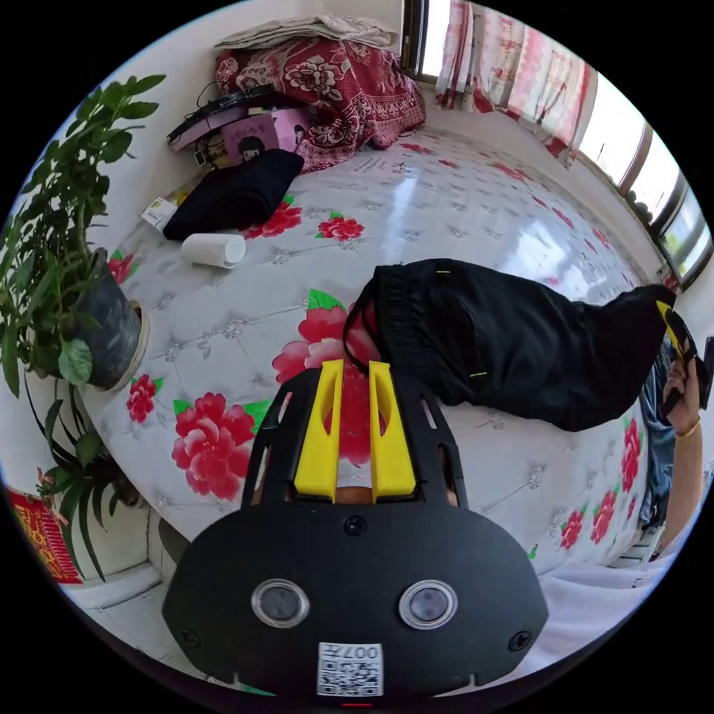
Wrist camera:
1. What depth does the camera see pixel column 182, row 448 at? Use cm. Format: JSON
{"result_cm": 19.0}
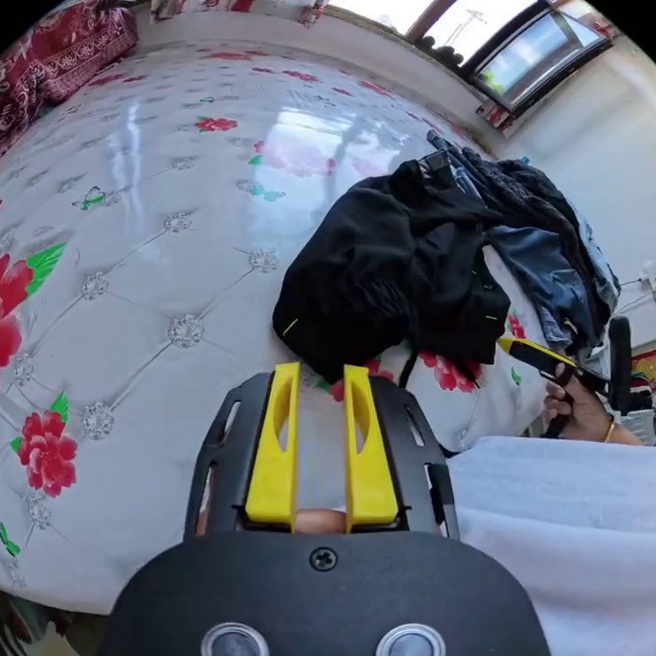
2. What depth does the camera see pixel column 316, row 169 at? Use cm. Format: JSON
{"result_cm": 38.7}
